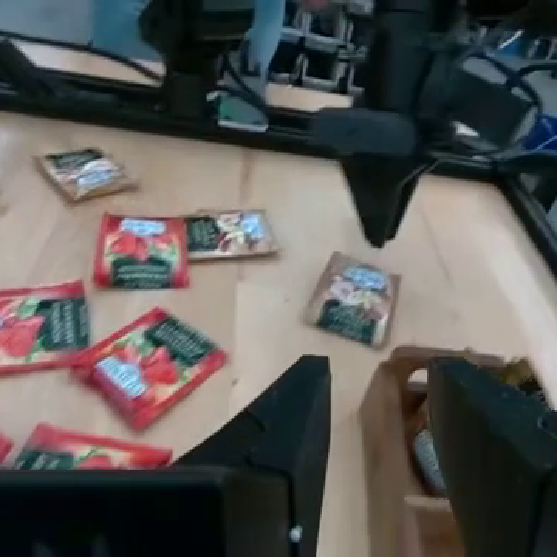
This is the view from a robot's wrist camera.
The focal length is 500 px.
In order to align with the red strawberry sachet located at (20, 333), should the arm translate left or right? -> Left, I think.
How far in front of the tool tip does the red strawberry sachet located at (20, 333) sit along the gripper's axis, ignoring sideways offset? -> 17.0 cm in the pointing direction.
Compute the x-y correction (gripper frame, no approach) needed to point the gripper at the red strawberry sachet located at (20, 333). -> You'd move 19.6 cm left and 7.8 cm down.
